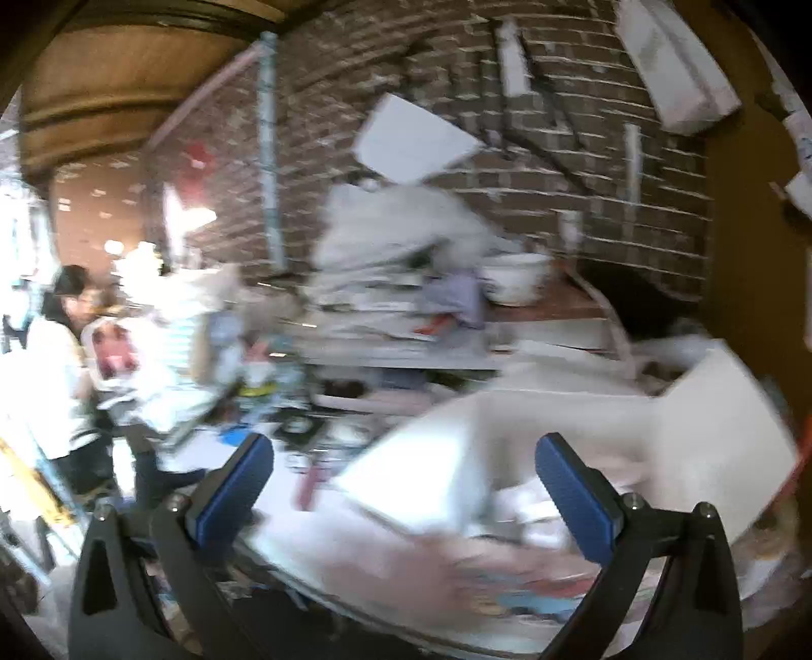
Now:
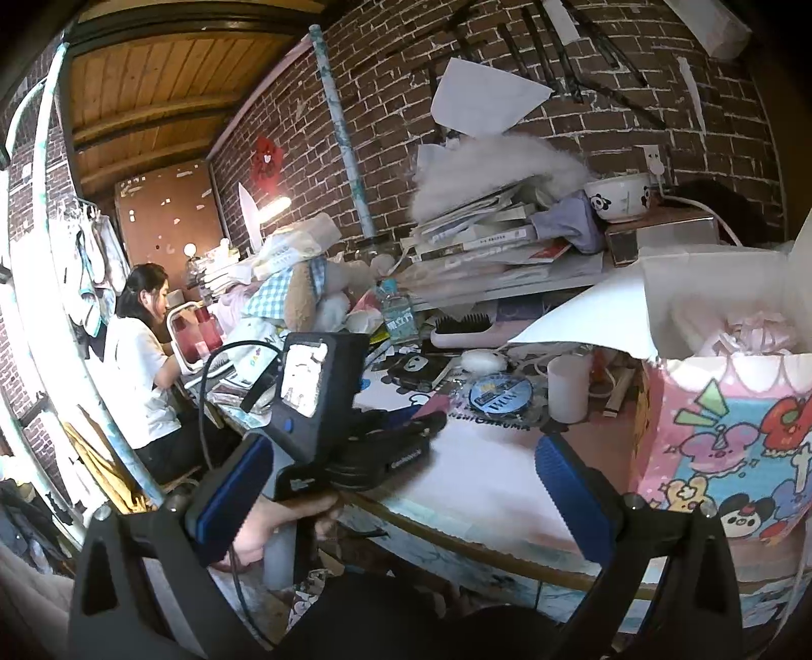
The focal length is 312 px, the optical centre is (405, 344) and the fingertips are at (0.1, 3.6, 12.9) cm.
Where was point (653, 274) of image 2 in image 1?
[498, 404]
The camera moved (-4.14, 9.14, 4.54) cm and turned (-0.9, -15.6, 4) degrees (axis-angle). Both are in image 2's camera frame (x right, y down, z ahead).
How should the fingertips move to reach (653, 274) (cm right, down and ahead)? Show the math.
In image 1: (498, 404)
Lens distortion: too large to triangulate
Depth ≈ 17.8 cm
Right of the camera ≈ 19.1 cm
Down from the camera ≈ -5.3 cm
From the fingertips = (right, down, depth) - fingertips = (19.1, -5.3, 17.8) - (0.1, 3.6, 12.9) = (19.0, -8.9, 4.9) cm
Would the fingertips close on that exact spot? no
